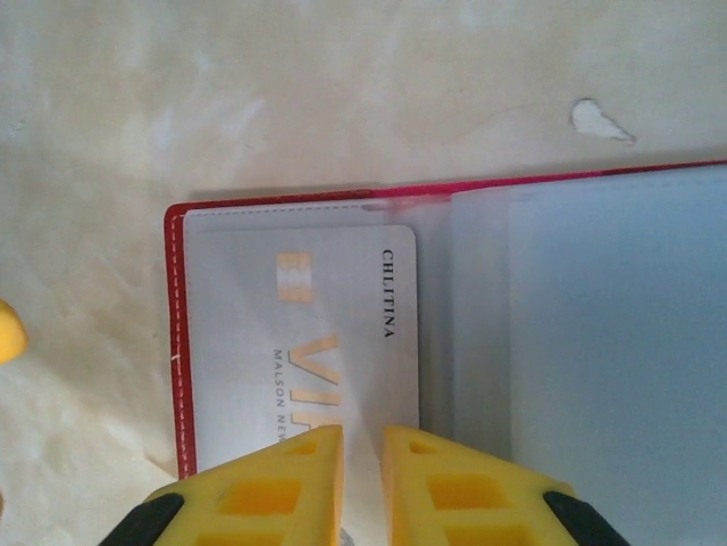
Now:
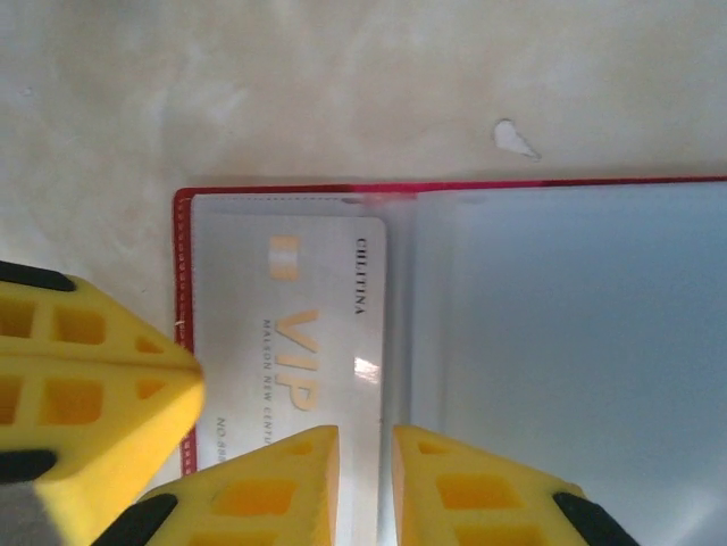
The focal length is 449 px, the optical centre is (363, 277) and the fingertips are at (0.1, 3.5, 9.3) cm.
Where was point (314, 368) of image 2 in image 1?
[336, 403]
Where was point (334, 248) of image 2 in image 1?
[354, 263]
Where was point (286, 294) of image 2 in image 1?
[299, 318]
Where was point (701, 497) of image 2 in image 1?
out of view
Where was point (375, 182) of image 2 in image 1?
[403, 185]
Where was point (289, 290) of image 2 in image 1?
[302, 314]
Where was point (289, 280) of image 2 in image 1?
[301, 302]
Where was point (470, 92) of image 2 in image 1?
[539, 72]
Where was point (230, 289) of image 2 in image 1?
[233, 316]
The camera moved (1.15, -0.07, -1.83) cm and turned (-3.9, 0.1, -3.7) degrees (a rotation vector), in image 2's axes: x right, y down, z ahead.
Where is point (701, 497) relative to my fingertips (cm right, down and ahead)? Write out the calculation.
In image 1: out of view, so can't triangulate
Depth by eye ≈ 8.6 cm
Right of the camera ≈ 6.6 cm
Down from the camera ≈ 4.3 cm
Offset = (right, down, depth) - fingertips = (6.6, 4.3, 8.6) - (0.1, 3.5, 9.3) = (6.5, 0.8, -0.7) cm
Between the fingers? no
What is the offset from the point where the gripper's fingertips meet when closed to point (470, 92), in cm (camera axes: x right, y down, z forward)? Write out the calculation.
In image 1: (539, 72)
Lens distortion: small
Corrected for the turn = (539, 72) rotated by (3.9, -0.1, 3.7) degrees = (558, 46)
Shift in x = 558 - 470 = 88 px
Pixels from centre = 558 - 363 = 195 px
Depth = (focal length × move right - pixels from centre × move ahead) / shift = (449 × 1.15 - 195 × (-1.83)) / 88 = (516.35 - (-356.85)) / 88 = 873.2 / 88 = 9.9 cm
Right of the camera = (x - centre x) × depth / focal length = (470 - 363) × 9.9 / 449 = 2.4 cm
Down from the camera = (y - centre y) × depth / focal length = (92 - 277) × 9.9 / 449 = -4.1 cm
Offset = (right, down, depth) - fingertips = (2.4, -4.1, 9.9) - (0.1, 3.5, 9.3) = (2.3, -7.6, 0.6) cm
Between the fingers? no
